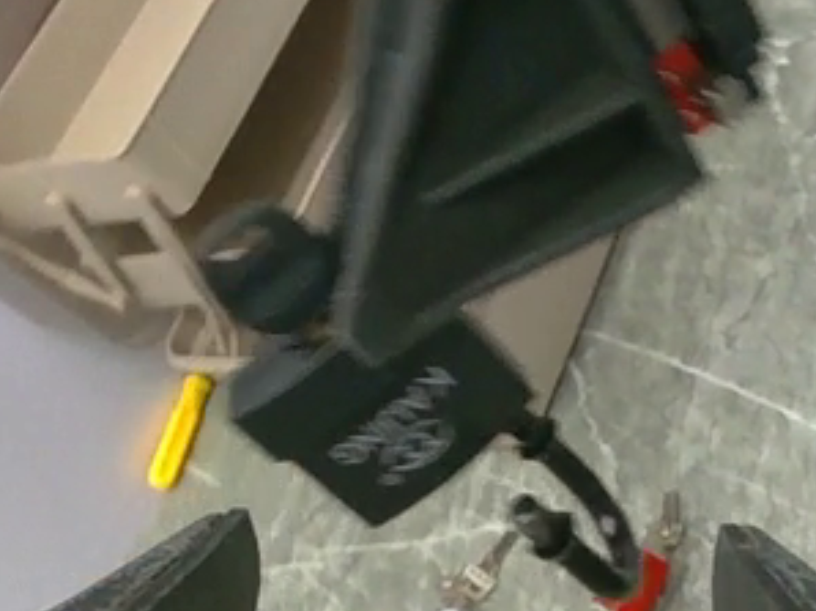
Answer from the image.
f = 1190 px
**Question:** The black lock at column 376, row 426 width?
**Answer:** 5.0 cm.

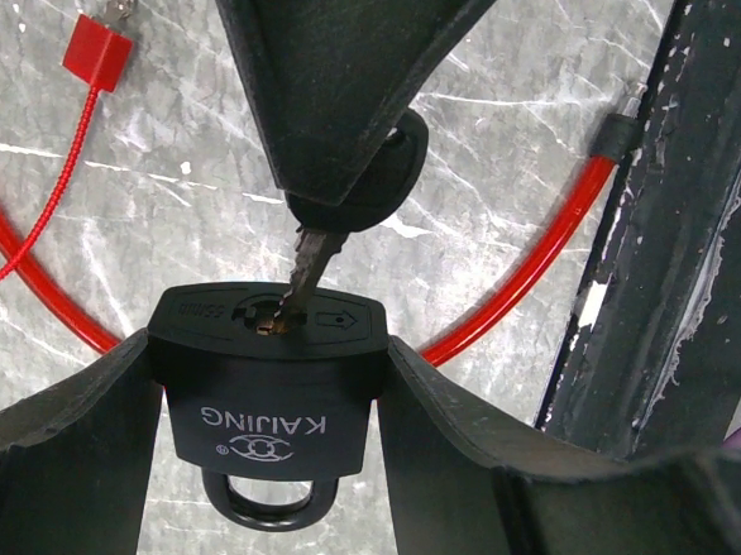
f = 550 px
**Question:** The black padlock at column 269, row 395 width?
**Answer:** 5.0 cm.

